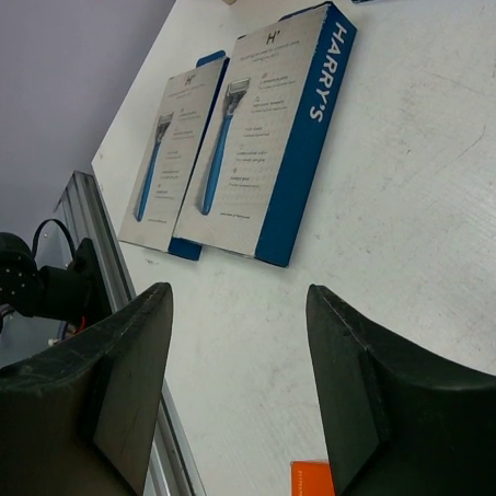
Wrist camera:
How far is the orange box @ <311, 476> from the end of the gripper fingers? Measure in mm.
108
